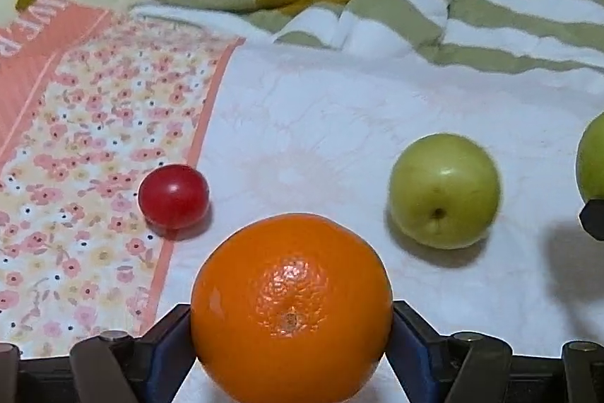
What's smaller in real life, the large orange citrus at column 290, row 303 or the small red fruit at column 176, row 191?

the small red fruit

Left or right: in which direction does the small red fruit at column 176, row 191 need to move to be horizontally centred, with the camera kept still?

right

Could you check if the small red fruit at column 176, row 191 is to the left or right of the large orange citrus at column 290, row 303 in this image?

left

From the camera's point of view, does the small red fruit at column 176, row 191 need to move closer or farther to get to the large orange citrus at column 290, row 303?

closer

Toward the large orange citrus at column 290, row 303 in the image: is the small red fruit at column 176, row 191 moved up or down?

down

